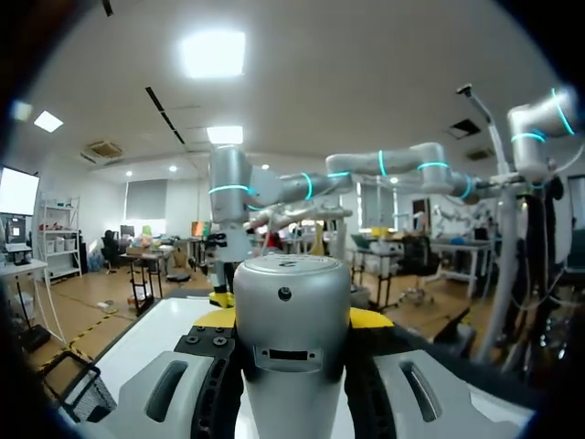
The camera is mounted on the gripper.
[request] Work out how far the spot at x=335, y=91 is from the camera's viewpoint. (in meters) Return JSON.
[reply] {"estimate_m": 1.915}
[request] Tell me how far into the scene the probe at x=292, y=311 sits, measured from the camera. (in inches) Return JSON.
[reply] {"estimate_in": 2.6}
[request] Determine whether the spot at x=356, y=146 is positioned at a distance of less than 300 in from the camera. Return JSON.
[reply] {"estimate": true}
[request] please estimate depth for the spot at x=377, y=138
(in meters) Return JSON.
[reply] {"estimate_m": 3.099}
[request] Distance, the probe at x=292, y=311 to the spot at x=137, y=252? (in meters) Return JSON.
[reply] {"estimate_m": 2.218}
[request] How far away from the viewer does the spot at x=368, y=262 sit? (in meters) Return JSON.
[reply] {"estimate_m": 3.885}
